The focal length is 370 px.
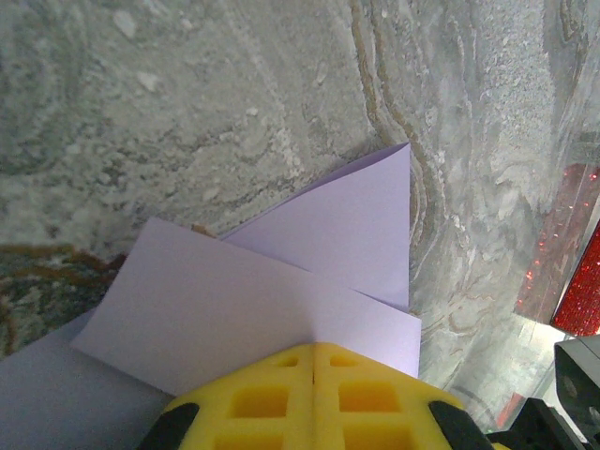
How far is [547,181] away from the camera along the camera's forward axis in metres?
0.213

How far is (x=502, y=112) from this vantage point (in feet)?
0.450

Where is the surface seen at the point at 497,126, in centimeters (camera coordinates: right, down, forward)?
(7.3, -3.7, 13.7)

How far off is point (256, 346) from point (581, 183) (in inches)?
12.89

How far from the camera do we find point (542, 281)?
29.6cm

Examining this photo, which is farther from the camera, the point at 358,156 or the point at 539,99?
the point at 539,99

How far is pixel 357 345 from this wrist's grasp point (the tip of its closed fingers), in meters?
0.017

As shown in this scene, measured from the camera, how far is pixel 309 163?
7.5cm

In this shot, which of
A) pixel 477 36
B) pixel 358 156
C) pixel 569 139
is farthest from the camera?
pixel 569 139

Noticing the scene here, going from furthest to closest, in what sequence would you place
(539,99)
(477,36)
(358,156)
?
(539,99) > (477,36) > (358,156)

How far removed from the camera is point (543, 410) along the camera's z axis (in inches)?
8.17

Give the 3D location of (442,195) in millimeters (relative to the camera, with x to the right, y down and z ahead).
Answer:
(45, -10, 121)

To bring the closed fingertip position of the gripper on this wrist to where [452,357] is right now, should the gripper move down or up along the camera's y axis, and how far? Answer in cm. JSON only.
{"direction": "down", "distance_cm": 3.1}

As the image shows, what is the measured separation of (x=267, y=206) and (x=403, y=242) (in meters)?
0.051

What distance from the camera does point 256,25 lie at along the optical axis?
0.189 ft

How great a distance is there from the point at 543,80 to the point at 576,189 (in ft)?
0.554

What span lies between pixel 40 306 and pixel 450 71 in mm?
108

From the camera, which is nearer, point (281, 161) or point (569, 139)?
point (281, 161)

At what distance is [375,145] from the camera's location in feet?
0.290

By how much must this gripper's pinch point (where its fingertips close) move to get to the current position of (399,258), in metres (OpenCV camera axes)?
(0.026, -0.025, 0.015)

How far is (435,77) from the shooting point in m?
0.098

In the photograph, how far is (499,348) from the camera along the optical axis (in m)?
0.252

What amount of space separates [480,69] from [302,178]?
8.0 centimetres

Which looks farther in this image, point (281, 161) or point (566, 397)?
point (566, 397)

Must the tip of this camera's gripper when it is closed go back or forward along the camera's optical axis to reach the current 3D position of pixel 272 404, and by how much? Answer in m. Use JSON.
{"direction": "back", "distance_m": 0.020}

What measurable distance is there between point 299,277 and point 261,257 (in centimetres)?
1.3

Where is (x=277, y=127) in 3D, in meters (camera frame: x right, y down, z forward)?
(-0.005, -0.018, 0.066)
